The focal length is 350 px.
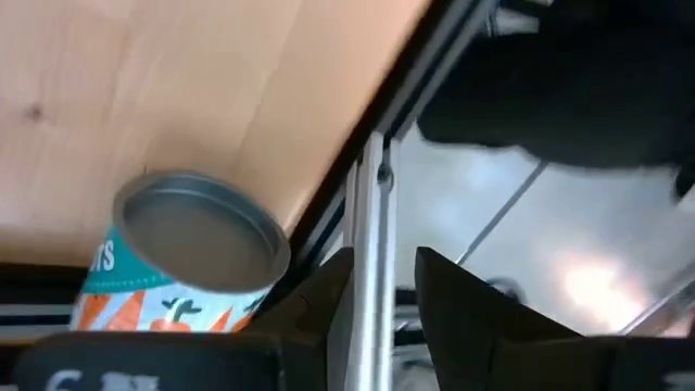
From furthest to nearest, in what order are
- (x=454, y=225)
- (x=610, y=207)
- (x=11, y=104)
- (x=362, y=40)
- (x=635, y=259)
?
(x=635, y=259), (x=610, y=207), (x=454, y=225), (x=362, y=40), (x=11, y=104)

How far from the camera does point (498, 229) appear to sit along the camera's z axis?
1.61 meters

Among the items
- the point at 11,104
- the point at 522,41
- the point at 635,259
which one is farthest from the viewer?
the point at 635,259

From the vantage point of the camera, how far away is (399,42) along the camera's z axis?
0.16m

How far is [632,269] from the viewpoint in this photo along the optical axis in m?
2.10

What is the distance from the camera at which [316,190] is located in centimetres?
19.7

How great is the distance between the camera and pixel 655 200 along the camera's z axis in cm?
180.5

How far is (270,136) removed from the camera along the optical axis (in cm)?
16.7

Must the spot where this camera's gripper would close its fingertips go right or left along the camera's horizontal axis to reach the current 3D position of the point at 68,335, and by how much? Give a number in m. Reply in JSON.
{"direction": "left", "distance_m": 0.039}

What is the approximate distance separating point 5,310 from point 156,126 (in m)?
0.11

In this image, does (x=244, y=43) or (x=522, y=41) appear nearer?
(x=244, y=43)

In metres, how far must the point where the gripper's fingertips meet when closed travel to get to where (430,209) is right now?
1.29

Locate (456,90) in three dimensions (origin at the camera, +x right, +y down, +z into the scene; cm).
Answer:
(14.1, -14.4, 46.6)

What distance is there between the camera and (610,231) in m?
1.86

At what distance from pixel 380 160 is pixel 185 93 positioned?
0.09m

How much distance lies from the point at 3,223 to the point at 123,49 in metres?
0.09

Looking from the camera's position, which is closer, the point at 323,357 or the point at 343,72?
the point at 323,357

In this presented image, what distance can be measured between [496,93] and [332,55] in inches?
14.84

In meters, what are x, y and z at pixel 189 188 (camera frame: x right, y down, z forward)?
(-0.075, -0.005, 0.164)

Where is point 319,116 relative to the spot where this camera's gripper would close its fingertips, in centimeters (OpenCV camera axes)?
(-2.5, -5.9, 6.1)

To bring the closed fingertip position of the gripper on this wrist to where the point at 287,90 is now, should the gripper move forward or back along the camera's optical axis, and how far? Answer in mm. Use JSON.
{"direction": "forward", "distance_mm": 45}

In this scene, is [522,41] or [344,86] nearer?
[344,86]

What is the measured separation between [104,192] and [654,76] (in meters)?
0.57

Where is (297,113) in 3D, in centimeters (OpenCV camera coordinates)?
(-2.5, -4.0, 16.5)

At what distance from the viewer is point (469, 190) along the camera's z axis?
136.9cm

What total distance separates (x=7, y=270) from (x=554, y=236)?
2.06 meters

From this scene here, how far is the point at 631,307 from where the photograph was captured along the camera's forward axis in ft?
7.54
